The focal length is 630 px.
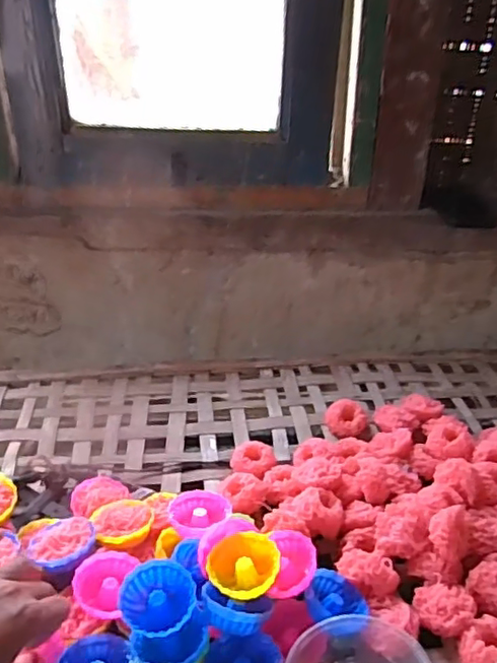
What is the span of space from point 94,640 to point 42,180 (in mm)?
695

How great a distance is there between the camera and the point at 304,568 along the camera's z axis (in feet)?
1.750

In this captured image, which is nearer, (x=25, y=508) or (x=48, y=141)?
(x=25, y=508)

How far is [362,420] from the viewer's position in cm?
78.2

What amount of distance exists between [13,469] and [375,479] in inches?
16.39

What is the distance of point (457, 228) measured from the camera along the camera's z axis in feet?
3.330

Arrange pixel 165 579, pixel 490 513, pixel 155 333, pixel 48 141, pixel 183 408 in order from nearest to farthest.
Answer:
pixel 165 579, pixel 490 513, pixel 183 408, pixel 48 141, pixel 155 333

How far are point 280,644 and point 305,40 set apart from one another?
30.59 inches

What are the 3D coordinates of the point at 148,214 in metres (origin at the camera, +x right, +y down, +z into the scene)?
(-0.153, -0.178, 0.990)

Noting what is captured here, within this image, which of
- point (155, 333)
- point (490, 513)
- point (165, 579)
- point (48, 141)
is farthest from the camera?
point (155, 333)

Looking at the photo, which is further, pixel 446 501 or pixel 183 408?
pixel 183 408

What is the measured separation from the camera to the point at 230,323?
1.060 meters

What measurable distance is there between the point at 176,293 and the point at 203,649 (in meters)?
0.647

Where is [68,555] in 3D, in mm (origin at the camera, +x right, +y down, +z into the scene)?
(-160, 200, 551)

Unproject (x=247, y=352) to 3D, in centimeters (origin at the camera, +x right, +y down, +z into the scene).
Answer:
(-0.1, 3.7, 107.0)

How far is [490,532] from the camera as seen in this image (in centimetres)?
60.2

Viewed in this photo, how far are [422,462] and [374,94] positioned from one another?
54.7 cm

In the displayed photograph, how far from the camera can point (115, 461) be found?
0.750m

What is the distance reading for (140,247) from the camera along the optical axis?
1.006m

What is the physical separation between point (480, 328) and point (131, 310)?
1.969ft

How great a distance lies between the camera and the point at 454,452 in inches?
27.93

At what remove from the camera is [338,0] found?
0.893 meters

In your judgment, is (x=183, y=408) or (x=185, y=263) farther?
(x=185, y=263)
